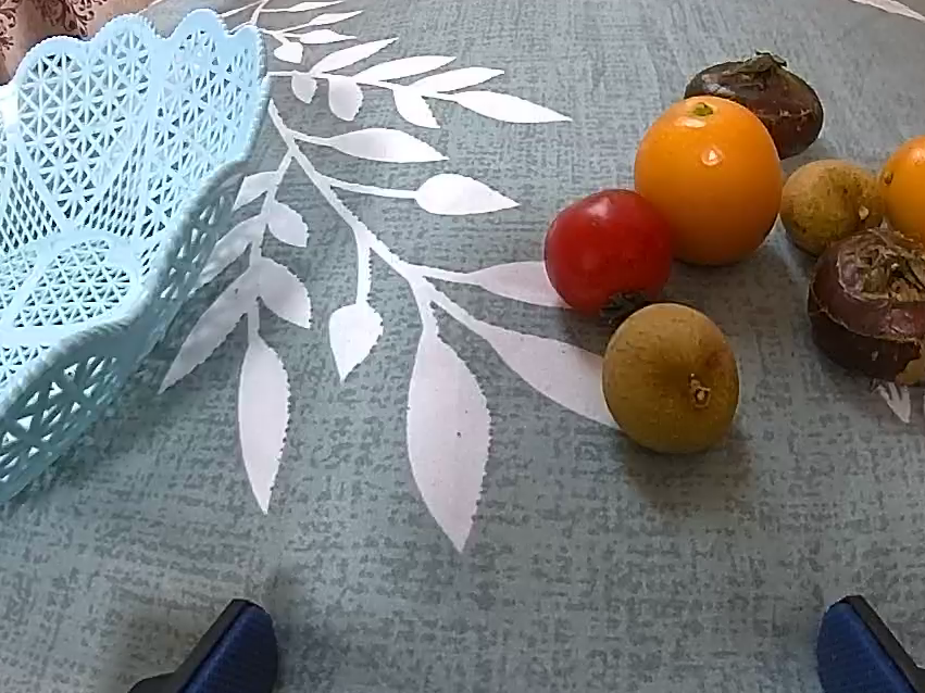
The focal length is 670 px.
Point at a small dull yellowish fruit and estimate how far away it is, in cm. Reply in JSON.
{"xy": [671, 382], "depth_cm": 11.6}
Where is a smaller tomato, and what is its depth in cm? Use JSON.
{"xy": [611, 246], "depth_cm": 13.7}
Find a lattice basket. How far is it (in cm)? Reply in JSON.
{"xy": [98, 158], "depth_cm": 18.4}
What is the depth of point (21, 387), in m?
0.08
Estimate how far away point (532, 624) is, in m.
0.11
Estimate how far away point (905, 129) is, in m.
0.20
